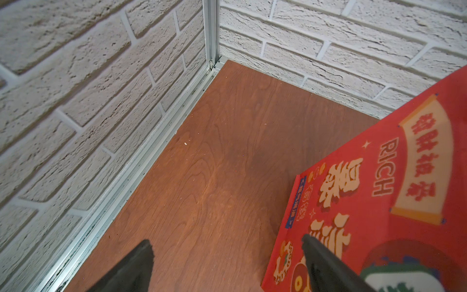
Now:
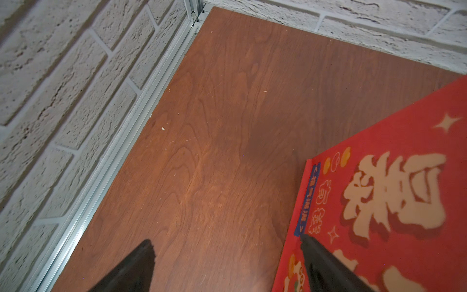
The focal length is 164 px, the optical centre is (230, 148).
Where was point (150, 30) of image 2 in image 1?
[181, 70]
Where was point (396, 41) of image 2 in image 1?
[355, 100]
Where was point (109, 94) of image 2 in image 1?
[146, 112]
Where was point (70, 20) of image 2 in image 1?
[138, 61]
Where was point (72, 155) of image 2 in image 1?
[110, 157]
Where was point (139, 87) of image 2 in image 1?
[165, 110]
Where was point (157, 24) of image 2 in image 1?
[186, 66]
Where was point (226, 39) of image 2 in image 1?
[237, 83]
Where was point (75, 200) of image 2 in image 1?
[99, 197]
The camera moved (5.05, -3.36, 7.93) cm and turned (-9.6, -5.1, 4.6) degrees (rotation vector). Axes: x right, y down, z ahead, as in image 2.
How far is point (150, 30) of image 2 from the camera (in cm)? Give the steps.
In image 1: (181, 70)
Lens distortion: small, but non-square pixels can throw off triangulation
Estimated depth: about 33.3 cm
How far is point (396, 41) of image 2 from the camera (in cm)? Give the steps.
In image 1: (355, 100)
Lens distortion: small, but non-square pixels can throw off triangulation
Estimated depth: about 31.9 cm
